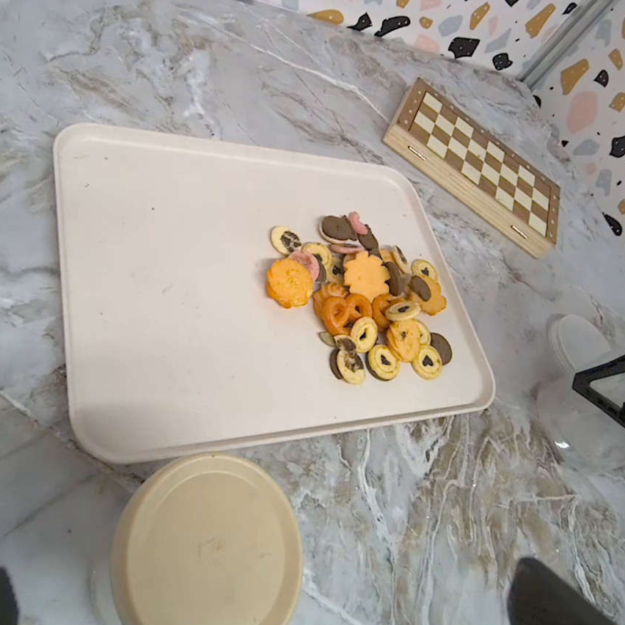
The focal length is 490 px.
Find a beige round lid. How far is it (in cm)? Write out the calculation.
Location: (206, 554)
Opposite edges: (112, 557), (301, 570)
Apparent size = √((301 − 112)² + (570 − 557)²) = 189 px
Physical size ≈ 8.1 cm
Distance = focal length × physical size ÷ apparent size = 490 × 8.1 ÷ 189 = 21.0 cm
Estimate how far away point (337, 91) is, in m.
0.599
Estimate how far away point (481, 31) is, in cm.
79.7
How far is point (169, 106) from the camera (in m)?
0.470
